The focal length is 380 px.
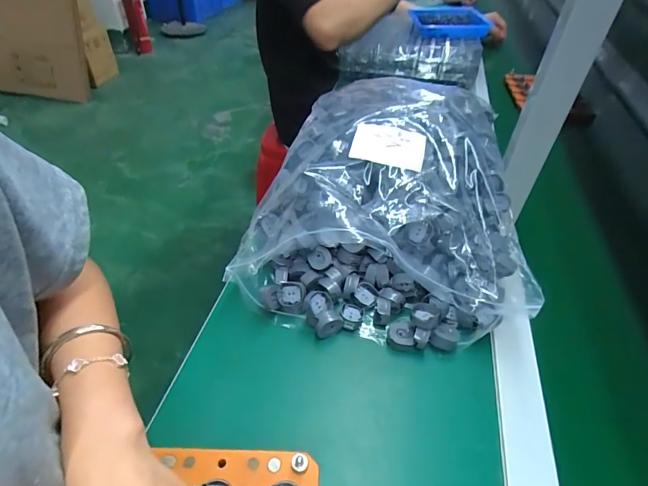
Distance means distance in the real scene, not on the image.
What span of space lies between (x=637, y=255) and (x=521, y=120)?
149.0 centimetres

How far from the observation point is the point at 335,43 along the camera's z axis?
79.2 centimetres

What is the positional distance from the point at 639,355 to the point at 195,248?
5.011ft

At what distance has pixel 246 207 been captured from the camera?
1771 millimetres

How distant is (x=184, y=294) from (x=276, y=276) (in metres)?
1.042

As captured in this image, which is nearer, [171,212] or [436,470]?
[436,470]

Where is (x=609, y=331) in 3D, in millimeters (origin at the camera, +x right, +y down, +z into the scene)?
(674, 208, 905)

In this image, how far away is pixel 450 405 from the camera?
34.9 centimetres

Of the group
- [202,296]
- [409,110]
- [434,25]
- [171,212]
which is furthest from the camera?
[171,212]

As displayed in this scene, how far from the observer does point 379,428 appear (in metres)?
0.338

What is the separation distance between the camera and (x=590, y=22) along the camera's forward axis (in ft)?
1.065

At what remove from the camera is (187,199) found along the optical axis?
77.29 inches

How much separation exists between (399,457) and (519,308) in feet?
0.547

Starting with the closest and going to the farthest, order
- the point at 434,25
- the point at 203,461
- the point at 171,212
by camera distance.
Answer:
the point at 203,461, the point at 434,25, the point at 171,212

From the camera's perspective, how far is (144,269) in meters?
1.413

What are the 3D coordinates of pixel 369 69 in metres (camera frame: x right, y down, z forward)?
(0.105, -0.395, 0.875)

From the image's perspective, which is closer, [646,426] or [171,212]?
[646,426]

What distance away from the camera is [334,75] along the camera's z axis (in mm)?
963

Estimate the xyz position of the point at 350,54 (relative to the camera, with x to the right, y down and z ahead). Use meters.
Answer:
(0.060, -0.429, 0.873)

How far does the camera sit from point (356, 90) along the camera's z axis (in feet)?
1.733

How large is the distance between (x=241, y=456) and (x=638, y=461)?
1110 mm

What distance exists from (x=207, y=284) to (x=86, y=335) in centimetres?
112.2

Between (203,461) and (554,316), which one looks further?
(554,316)
